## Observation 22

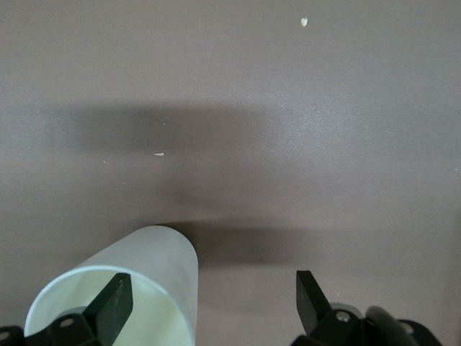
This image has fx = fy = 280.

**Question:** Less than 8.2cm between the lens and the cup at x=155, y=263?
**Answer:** Nope.

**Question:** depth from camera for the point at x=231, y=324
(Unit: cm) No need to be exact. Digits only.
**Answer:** 21

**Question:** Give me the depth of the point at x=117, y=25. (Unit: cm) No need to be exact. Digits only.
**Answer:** 18

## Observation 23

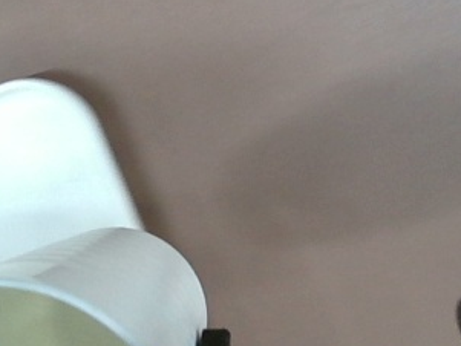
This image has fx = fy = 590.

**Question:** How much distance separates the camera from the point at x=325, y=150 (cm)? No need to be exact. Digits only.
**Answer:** 28

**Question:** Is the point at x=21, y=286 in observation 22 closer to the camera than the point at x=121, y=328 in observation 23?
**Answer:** Nope.

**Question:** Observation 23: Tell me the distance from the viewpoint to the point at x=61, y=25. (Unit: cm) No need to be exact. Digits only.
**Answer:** 27

